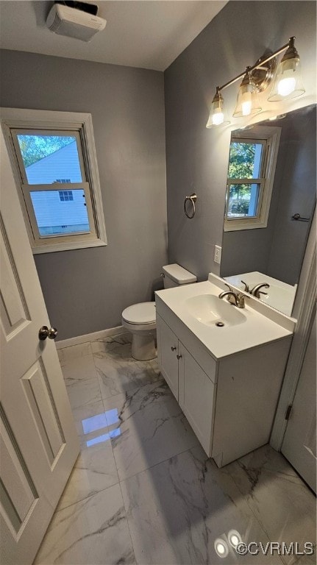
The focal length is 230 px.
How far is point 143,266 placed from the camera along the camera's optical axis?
96.3 inches

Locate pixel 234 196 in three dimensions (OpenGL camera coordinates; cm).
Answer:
(47, 53, -142)

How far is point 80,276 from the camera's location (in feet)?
7.31

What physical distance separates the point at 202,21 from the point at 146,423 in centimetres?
248

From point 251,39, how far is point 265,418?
1947 mm

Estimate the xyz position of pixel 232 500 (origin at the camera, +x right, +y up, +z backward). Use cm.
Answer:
(37, -109, -117)

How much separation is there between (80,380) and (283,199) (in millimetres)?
1953

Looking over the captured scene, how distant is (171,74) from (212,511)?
282 centimetres

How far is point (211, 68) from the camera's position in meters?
1.41

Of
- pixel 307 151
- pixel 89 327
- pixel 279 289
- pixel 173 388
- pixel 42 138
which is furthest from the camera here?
pixel 89 327

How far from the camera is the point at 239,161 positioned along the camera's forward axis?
1.35 m

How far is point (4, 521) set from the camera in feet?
2.68

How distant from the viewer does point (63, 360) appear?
7.27 feet

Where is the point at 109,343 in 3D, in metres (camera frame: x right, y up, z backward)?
(-0.52, -0.63, -2.44)

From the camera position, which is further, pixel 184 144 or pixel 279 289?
pixel 184 144

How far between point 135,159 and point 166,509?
7.90 feet

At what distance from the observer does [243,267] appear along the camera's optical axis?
1460 millimetres

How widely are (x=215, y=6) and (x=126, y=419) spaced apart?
2.47m

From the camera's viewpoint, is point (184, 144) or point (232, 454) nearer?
point (232, 454)

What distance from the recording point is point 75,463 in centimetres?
136

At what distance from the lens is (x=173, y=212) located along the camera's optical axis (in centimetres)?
219

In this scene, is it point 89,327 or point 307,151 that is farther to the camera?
point 89,327

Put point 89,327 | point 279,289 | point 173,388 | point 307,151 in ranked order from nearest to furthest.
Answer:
1. point 307,151
2. point 279,289
3. point 173,388
4. point 89,327
